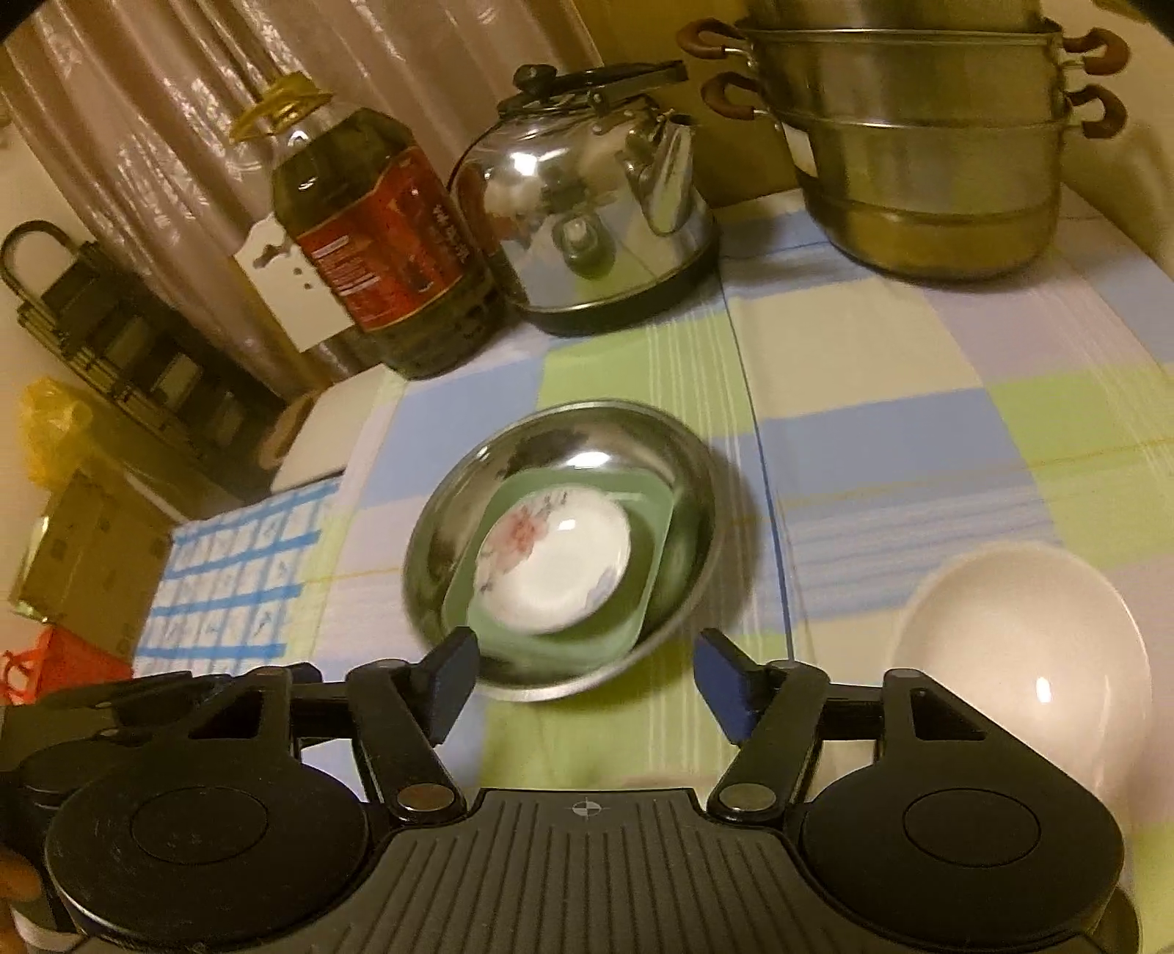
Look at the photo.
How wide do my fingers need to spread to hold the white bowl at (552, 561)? 10.3 centimetres
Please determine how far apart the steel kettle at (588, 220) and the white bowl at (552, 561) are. 28.2 centimetres
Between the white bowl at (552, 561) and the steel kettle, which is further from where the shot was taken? the steel kettle
